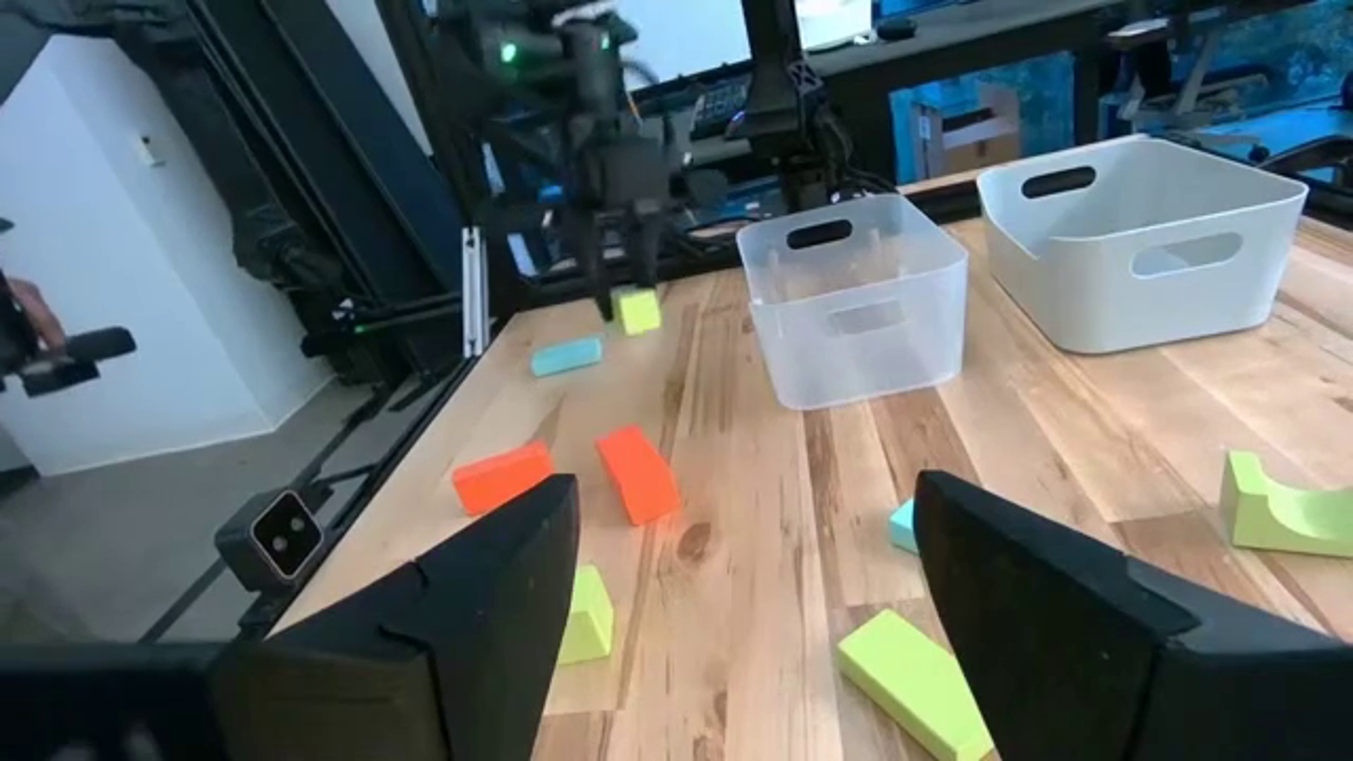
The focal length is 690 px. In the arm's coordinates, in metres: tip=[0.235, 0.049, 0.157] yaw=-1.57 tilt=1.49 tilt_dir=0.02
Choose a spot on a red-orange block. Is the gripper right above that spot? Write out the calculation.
Red-orange block: pixel (495, 478)
Spot straight below the gripper: below the picture
Offset right in the picture ≈ -0.175 m
Offset up in the picture ≈ 0.280 m
Picture right, in the arm's axes = (cos(yaw), sin(yaw)) = (cos(-1.57), sin(-1.57)) = (0.001, -1.000)
Picture up, in the arm's axes = (-sin(yaw), cos(yaw)) = (1.000, 0.001)
Move = offset right × picture right + offset up × picture up = -0.175 × (0.001, -1.000) + 0.280 × (1.000, 0.001) = (0.280, 0.175) m
New position = tip + move = (0.235, 0.049) + (0.280, 0.175) = (0.515, 0.224) m
Distance to move = √(0.280² + 0.175²) = 0.330 m
Lined up (within 0.02 m)? 0.330 ≥ 0.02, so no
